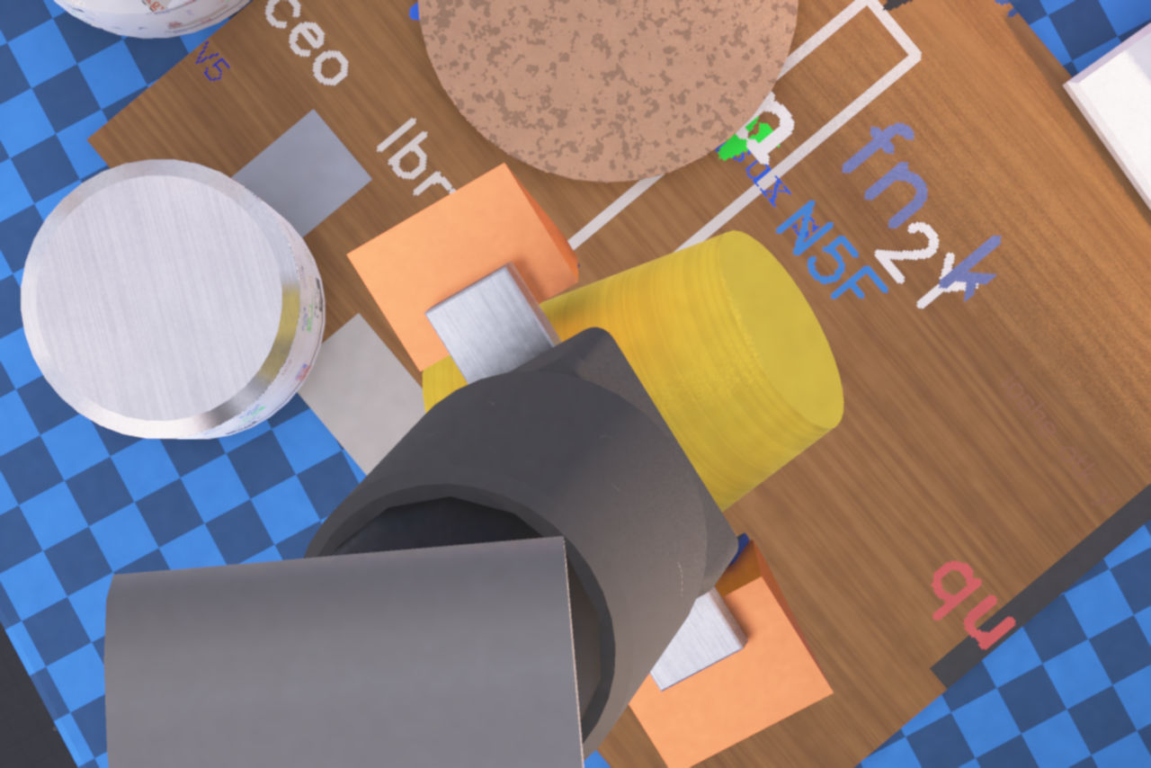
Which of the surface at <690, 667> and the surface at <647, 66> is the camera farther from?
=> The surface at <647, 66>, I'd say.
Judging from the image, how far is the surface at <801, 215> from the can located at <172, 302>? In m, please.
=> Looks like 0.20 m.
Is the can located at <172, 302> less than 1.6 m out from the lens? True or false?
=> True.
What is the distance between the camera and the surface at <772, 43>? In m, please.
=> It's 1.24 m away.
Identify whichever of the surface at <814, 689> and the surface at <463, 178> lies farther from the camera.
=> The surface at <463, 178>, I'd say.
What's the z-distance of the surface at <693, 13> from the camera? In m, please.
=> Approximately 1.24 m.
Next, the distance between the surface at <690, 667> and the surface at <647, 66>. In m, please.
=> About 0.22 m.
For this image, determine the depth of the surface at <801, 215>. In m, please.
=> Close to 1.24 m.
